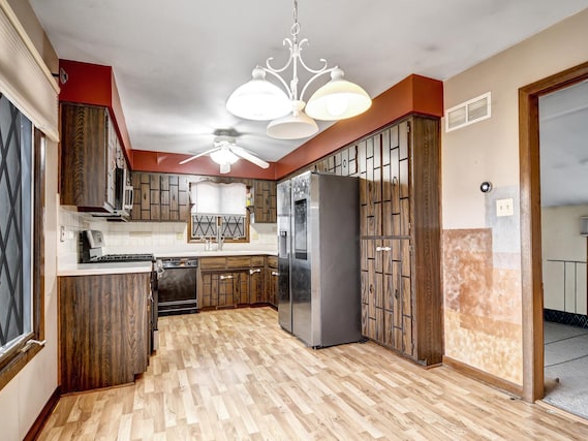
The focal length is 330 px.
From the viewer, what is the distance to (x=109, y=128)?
8.72ft

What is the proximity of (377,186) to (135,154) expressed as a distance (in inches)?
150

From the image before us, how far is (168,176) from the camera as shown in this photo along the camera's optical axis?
17.3 feet

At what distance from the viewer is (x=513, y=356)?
7.85 feet

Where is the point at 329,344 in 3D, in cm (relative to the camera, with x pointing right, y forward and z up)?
(36, 338, -128)

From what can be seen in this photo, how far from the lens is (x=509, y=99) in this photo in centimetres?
246

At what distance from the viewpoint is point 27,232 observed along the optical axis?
1.95 metres

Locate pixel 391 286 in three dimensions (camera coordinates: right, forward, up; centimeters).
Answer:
(93, 315, -63)

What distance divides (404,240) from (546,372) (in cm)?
150

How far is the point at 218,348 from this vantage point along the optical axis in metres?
3.32

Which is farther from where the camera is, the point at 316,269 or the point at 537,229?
the point at 316,269

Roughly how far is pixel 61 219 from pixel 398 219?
2814 mm

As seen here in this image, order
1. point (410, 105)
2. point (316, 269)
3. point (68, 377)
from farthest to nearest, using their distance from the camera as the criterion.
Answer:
point (316, 269), point (410, 105), point (68, 377)

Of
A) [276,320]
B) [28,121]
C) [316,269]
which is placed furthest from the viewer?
[276,320]

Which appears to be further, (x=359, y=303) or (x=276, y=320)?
(x=276, y=320)

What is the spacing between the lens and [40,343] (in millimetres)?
1925

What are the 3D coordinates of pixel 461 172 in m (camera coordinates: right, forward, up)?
(1.42, 2.82, 0.40)

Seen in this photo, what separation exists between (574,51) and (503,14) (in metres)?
0.49

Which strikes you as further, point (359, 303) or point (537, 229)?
point (359, 303)

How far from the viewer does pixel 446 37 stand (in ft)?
7.64

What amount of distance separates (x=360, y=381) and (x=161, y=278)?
333cm

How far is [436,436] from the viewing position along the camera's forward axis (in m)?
1.86

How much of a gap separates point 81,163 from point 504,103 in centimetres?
327
